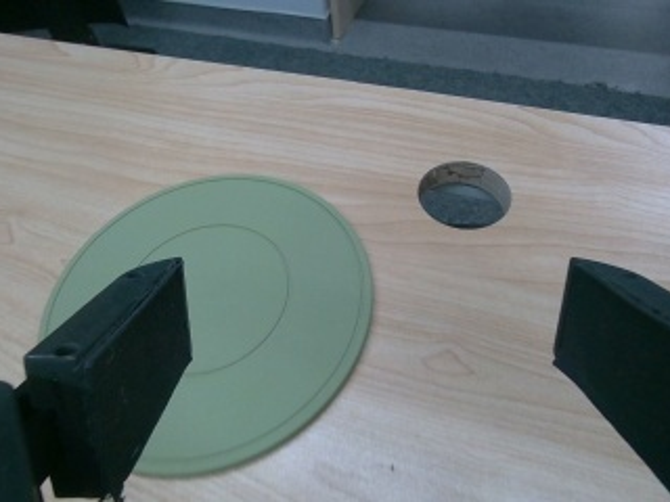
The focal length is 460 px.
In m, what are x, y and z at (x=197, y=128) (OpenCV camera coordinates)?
(-0.091, -0.081, 0.301)

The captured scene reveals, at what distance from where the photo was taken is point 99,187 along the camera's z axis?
275mm

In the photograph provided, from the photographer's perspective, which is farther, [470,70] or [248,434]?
[470,70]

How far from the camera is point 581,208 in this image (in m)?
0.237

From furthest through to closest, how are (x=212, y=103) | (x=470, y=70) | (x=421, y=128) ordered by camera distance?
(x=470, y=70) > (x=212, y=103) > (x=421, y=128)

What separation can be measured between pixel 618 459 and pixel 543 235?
4.14 inches

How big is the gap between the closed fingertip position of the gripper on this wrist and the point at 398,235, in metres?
0.127

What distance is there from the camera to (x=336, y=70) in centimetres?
132.5

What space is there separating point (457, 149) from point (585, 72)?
3.925 feet

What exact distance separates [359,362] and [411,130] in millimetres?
155

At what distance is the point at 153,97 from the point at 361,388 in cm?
25.9

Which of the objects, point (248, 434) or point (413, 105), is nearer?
point (248, 434)

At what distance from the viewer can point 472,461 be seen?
17.1 cm

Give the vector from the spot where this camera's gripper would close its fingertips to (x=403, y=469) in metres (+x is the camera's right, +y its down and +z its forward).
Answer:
(0.017, 0.076, 0.059)

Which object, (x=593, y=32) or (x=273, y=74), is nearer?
(x=273, y=74)

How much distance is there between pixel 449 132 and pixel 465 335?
13.6cm

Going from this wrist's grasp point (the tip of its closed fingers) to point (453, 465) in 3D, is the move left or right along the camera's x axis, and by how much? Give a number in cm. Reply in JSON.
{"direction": "right", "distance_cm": 3.6}

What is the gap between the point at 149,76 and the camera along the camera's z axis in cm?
34.3

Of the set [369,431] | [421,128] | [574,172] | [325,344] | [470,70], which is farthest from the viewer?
[470,70]

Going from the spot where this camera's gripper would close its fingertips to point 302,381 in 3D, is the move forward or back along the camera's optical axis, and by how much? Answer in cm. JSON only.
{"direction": "forward", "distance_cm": 8.1}

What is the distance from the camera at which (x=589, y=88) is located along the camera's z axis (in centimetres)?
117.6

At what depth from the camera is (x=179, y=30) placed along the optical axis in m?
1.541

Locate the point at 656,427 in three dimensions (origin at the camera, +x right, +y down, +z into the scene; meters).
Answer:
(0.051, 0.028, 0.072)

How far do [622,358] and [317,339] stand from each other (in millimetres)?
140

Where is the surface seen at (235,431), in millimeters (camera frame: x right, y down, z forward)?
(-40, 73, 184)

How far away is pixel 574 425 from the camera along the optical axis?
0.175 m

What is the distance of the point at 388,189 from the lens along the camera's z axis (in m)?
0.256
